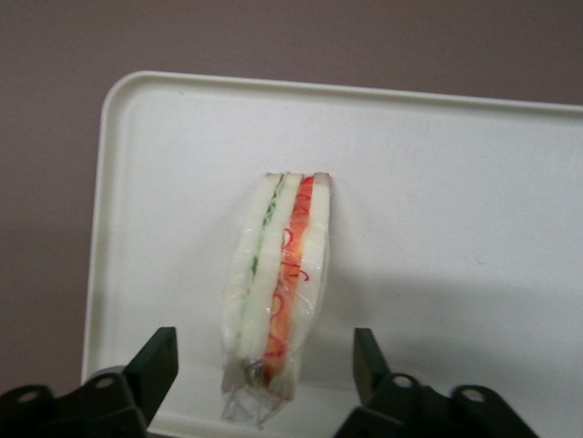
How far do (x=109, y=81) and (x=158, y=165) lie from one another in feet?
0.25

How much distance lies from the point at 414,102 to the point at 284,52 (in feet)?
0.32

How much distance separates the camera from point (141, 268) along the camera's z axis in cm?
27.2

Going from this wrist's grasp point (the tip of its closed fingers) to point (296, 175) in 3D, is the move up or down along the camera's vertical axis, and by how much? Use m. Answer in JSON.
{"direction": "up", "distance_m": 0.086}

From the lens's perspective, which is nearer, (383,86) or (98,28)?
(383,86)

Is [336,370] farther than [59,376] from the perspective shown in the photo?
No

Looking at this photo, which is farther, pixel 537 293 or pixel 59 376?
pixel 59 376

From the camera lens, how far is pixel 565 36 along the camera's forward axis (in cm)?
23.2

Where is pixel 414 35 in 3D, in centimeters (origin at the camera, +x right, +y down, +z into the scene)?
(8.4, -13.0, 24.3)

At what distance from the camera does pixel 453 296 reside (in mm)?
247

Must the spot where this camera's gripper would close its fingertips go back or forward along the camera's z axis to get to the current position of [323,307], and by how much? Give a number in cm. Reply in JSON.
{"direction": "forward", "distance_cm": 9.4}

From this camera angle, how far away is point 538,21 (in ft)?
0.77

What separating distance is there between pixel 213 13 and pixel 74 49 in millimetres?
114

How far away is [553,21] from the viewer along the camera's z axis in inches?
9.14

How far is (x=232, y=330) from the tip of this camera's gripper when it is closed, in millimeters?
24

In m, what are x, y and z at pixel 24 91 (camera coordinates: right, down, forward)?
(-0.214, -0.105, 0.279)

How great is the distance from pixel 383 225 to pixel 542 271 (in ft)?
0.37

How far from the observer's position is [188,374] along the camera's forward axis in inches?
10.68

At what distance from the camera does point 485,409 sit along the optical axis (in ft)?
0.31

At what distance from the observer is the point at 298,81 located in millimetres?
253

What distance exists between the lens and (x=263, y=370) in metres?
0.17

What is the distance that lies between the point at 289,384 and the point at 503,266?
169 millimetres

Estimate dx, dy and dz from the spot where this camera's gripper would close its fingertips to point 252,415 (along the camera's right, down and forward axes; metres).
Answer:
(-0.009, 0.044, 0.013)

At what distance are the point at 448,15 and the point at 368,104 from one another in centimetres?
7.9

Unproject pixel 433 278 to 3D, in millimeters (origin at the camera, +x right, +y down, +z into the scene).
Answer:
(98, 39, 248)
